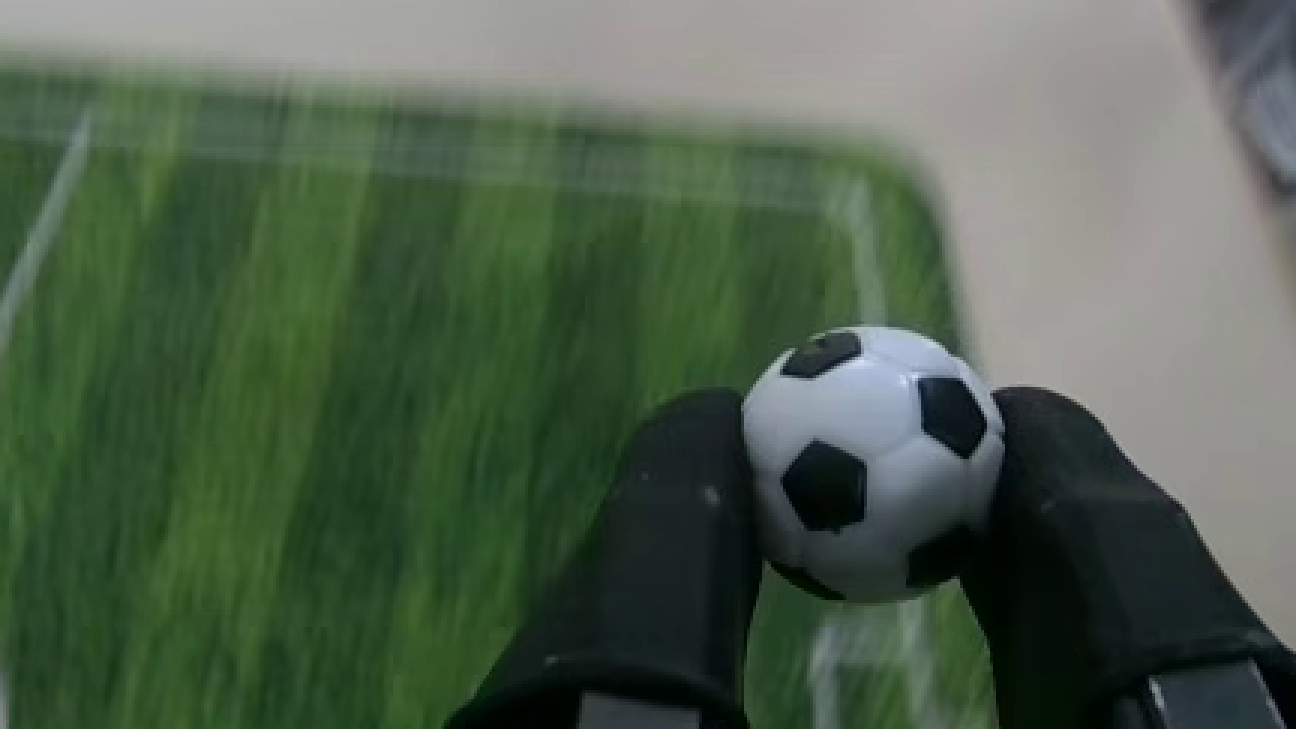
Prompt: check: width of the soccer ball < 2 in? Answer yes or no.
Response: yes

